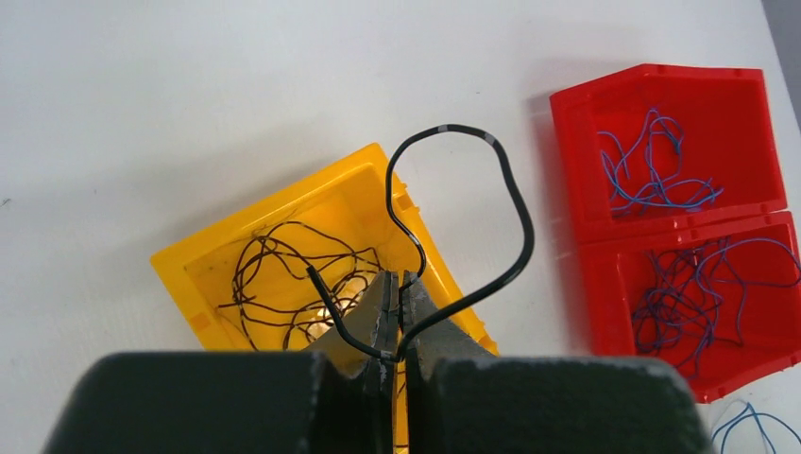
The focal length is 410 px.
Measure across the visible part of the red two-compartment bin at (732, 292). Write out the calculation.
True span ≈ 23.9 cm
Edge pixels: (655, 64), (711, 399)
Span in pixels = √((711 − 655)² + (399 − 64)²) = 340 px
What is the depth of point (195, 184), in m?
0.25
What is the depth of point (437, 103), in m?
0.31
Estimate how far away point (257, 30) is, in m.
0.27
